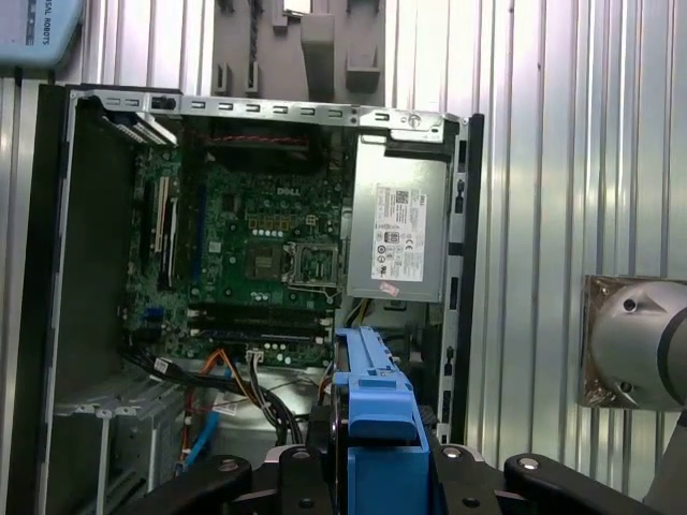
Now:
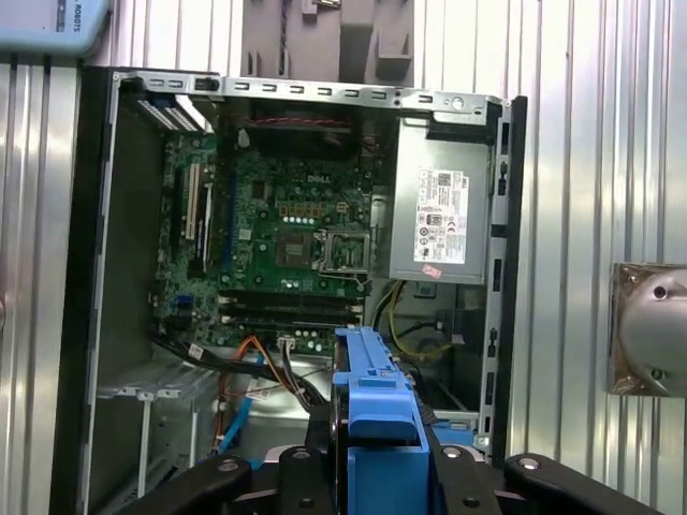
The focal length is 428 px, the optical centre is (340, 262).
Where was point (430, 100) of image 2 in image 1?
[387, 118]
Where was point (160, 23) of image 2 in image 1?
[131, 35]
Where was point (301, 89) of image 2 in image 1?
[257, 108]
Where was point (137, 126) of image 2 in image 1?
[103, 140]
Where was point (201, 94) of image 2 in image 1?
[158, 113]
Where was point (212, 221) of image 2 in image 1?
[177, 235]
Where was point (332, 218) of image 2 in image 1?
[301, 230]
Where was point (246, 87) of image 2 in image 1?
[202, 106]
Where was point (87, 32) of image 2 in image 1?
[56, 45]
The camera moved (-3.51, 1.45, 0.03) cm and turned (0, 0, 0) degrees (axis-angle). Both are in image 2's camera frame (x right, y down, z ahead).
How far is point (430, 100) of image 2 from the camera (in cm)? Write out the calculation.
Match in image 1: (387, 118)
Lens distortion: small
Corrected for the turn = (387, 118) rotated by (0, 0, 0) degrees = (387, 118)
Disparity in x = 387 - 430 = -43 px
Pixels from centre = 387 - 340 = 47 px
Depth = (focal length * move right - pixels from centre * move ahead) / disparity = (428 * (-3.51) - 47 * 0.03) / (-43) = (-1502.28 - 1.41) / (-43) = -1503.69 / (-43) = 35.0 cm
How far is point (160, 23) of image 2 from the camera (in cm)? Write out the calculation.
Match in image 1: (131, 35)
Lens distortion: small
Corrected for the turn = (131, 35) rotated by (0, 0, 0) degrees = (131, 35)
Disparity in x = 131 - 160 = -29 px
Pixels from centre = 131 - 340 = -209 px
Depth = (focal length * move right - pixels from centre * move ahead) / disparity = (428 * (-3.51) - (-209) * 0.03) / (-29) = (-1502.28 - (-6.27)) / (-29) = -1496.01 / (-29) = 51.6 cm
